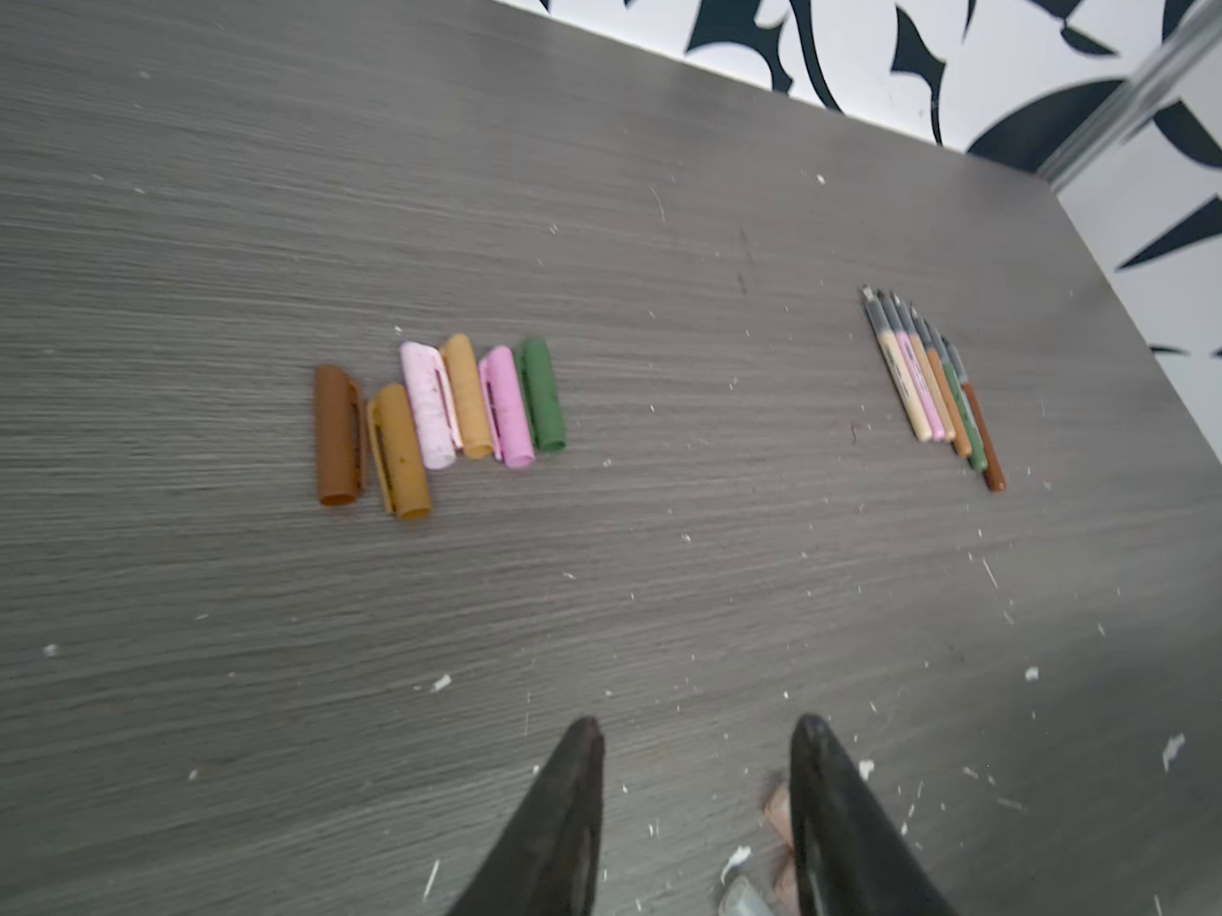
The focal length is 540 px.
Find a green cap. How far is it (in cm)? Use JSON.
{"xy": [536, 370], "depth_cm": 27.0}
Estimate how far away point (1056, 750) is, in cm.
30.6
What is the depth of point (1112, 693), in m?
0.341
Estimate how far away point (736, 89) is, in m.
0.496
